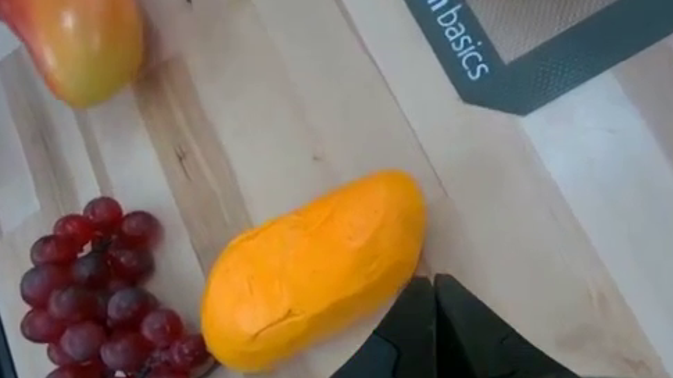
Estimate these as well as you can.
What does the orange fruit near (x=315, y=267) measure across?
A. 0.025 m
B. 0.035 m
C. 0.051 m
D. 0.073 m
C
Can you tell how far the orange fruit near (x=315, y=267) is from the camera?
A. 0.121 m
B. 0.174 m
B
